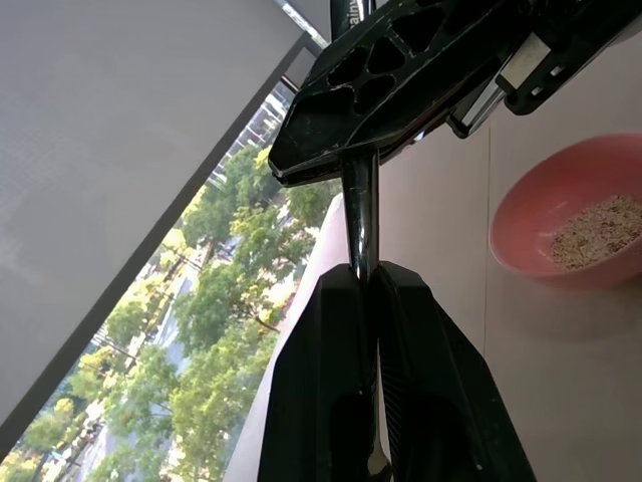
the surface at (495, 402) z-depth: 6.1 cm.
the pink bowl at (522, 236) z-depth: 31.8 cm.
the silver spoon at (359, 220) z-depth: 9.3 cm.
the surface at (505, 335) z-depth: 29.6 cm.
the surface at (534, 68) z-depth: 9.1 cm.
